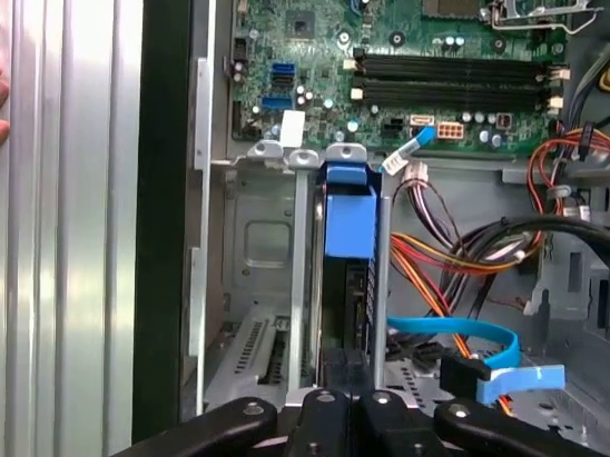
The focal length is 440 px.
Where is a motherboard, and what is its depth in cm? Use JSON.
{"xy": [365, 29], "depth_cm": 32.1}
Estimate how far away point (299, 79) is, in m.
0.321
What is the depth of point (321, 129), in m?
0.323
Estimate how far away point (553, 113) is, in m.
0.321
